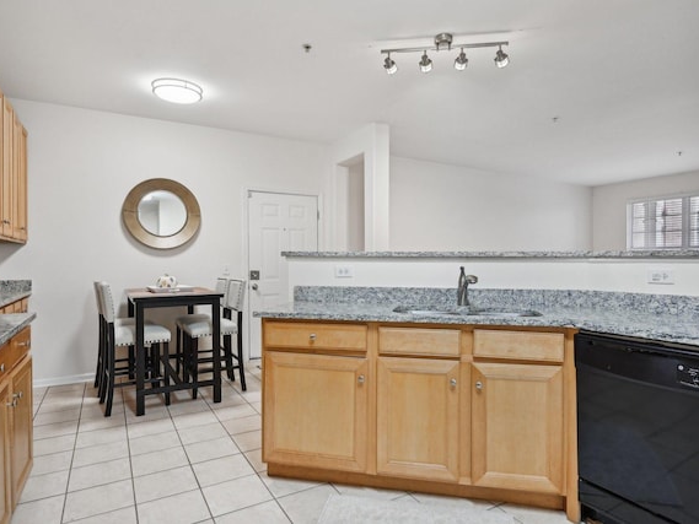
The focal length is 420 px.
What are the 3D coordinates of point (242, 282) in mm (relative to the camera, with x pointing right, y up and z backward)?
(-914, -180, -3587)

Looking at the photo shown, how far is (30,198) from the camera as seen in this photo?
3675mm

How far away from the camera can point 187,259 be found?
4.29 m

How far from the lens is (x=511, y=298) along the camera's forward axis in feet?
7.53

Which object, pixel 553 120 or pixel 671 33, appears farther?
pixel 553 120

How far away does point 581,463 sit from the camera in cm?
173

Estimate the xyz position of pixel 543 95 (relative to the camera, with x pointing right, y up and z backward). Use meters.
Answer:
(1.68, 1.44, -3.56)

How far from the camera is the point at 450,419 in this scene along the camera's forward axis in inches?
74.0

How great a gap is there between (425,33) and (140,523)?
3008 millimetres

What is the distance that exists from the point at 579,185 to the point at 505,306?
20.9 feet

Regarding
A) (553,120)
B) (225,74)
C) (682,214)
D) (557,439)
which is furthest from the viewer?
(682,214)

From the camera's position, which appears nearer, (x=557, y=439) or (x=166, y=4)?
(x=557, y=439)

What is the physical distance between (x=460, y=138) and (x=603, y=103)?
1.47 metres

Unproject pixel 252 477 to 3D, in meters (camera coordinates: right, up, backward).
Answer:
(-0.50, -1.11, -2.15)

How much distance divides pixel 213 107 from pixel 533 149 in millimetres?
3877

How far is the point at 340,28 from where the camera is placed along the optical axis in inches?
101

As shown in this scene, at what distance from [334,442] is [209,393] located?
6.22ft

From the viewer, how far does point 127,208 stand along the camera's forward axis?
400cm

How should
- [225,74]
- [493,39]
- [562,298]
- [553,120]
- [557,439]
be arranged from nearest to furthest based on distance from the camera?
[557,439], [562,298], [493,39], [225,74], [553,120]

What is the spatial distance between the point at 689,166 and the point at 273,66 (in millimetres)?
6330

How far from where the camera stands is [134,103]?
12.3 feet

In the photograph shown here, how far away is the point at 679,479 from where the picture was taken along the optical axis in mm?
1434

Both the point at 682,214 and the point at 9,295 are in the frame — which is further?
the point at 682,214
